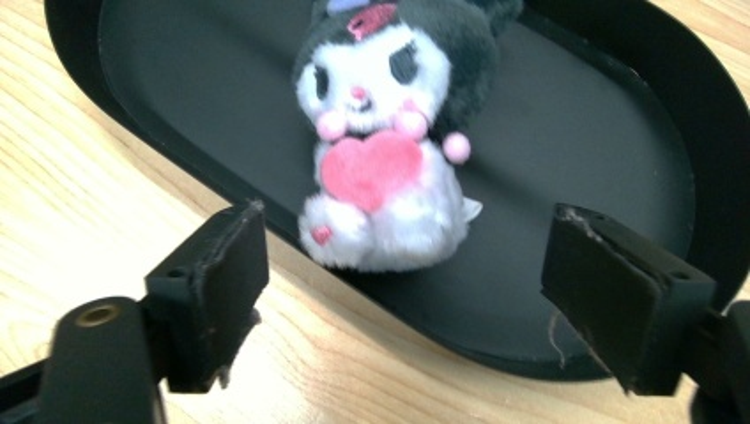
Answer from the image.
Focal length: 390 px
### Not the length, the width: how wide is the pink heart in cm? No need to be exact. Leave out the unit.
3

